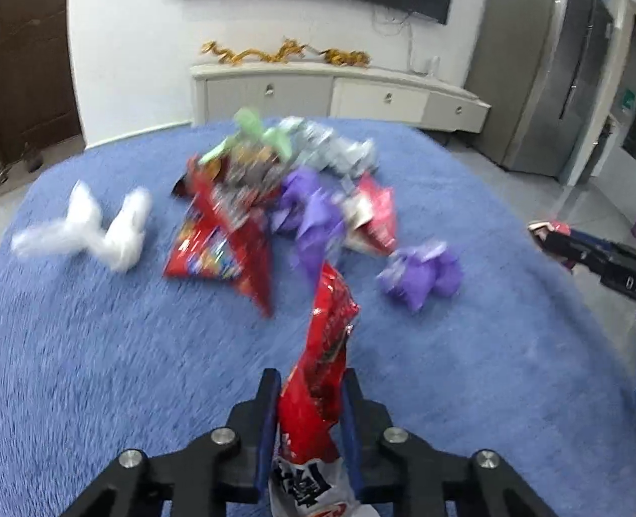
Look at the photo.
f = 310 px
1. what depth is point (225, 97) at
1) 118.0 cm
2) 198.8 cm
1
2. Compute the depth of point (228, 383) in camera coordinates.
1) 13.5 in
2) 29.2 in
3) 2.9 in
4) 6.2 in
4
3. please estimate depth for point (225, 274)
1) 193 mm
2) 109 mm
1
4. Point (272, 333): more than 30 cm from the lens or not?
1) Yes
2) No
2
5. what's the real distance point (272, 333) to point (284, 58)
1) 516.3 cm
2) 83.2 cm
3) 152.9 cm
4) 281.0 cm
3
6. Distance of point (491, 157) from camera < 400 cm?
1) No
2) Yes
2
